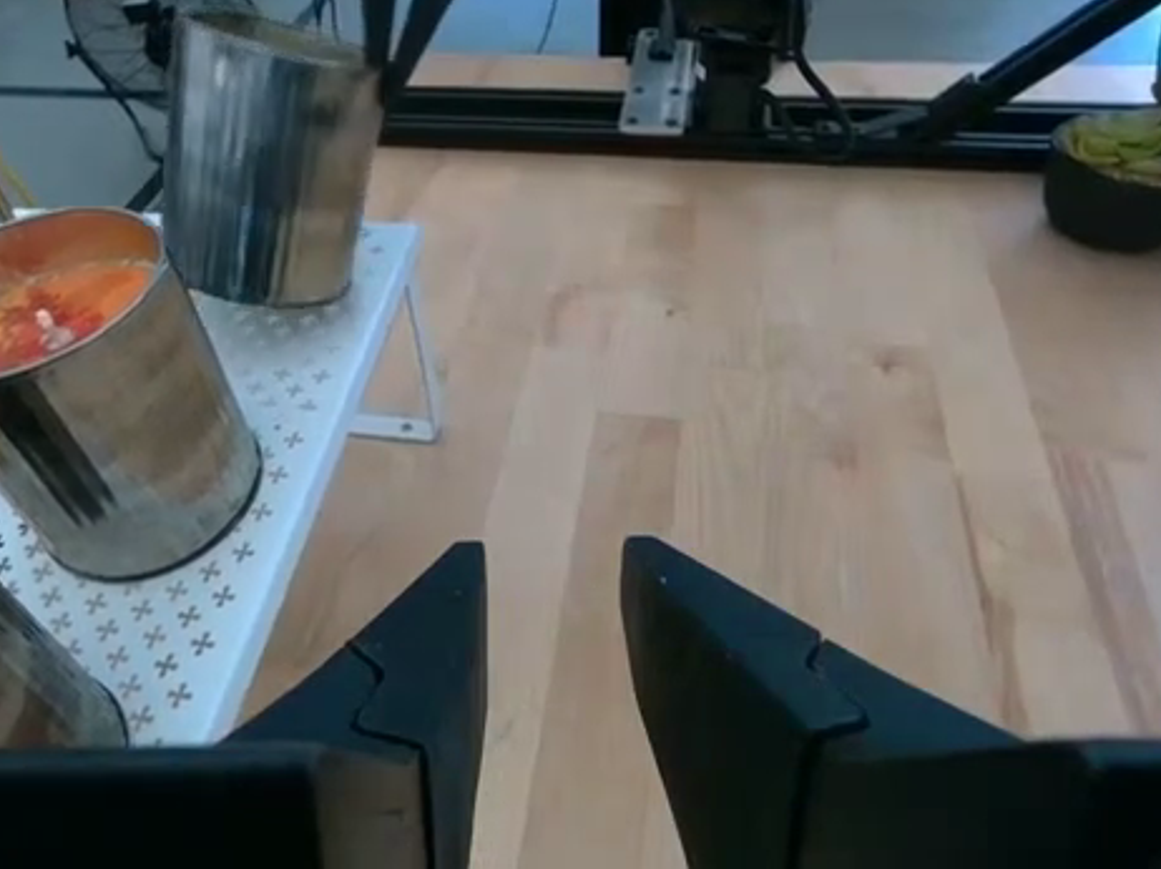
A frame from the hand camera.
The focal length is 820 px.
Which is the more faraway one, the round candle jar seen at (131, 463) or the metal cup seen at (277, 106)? The metal cup
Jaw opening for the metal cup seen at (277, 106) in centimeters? 7.0 cm
